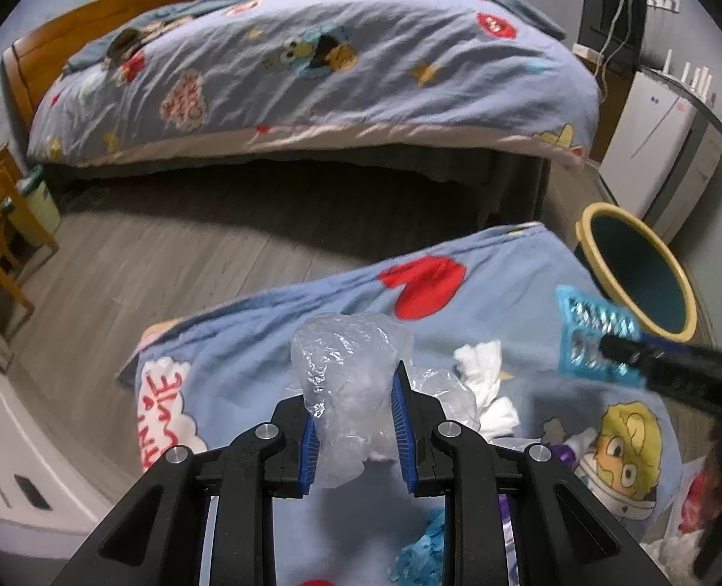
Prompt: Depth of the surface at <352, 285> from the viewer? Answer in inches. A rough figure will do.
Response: 11 in.

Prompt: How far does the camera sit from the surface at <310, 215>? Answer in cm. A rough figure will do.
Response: 71 cm.

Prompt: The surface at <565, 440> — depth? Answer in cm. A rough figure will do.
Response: 20 cm.

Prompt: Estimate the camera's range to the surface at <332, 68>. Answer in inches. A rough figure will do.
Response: 17 in.

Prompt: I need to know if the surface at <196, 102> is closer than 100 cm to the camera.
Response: Yes.

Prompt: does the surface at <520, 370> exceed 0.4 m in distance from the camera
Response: No.

